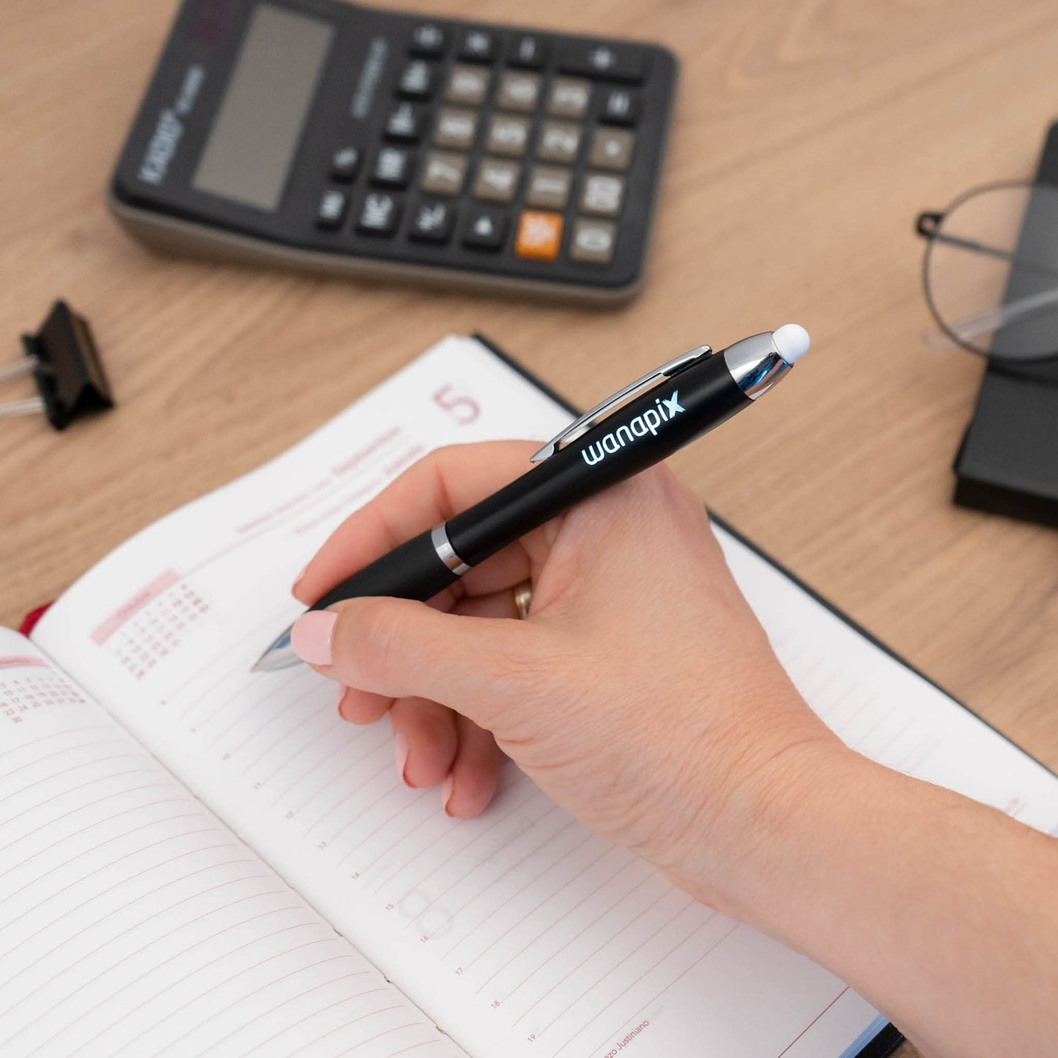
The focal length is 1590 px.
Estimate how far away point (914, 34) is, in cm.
46.4
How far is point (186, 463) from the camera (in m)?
0.402
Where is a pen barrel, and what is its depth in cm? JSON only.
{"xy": [602, 457], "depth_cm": 32.0}
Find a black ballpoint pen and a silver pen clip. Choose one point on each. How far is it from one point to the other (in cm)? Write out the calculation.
Black ballpoint pen: pixel (575, 468), depth: about 32.3 cm
Silver pen clip: pixel (618, 400), depth: about 33.4 cm
Offset across the image: about 1.7 cm
Depth offset = 33.4 - 32.3 = 1.1 cm
Distance = sqrt(offset across the image^2 + depth offset^2) = sqrt(1.7^2 + 1.1^2) = 2.0 cm
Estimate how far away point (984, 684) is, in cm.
36.9
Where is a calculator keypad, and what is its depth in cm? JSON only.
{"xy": [496, 149], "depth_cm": 42.8}
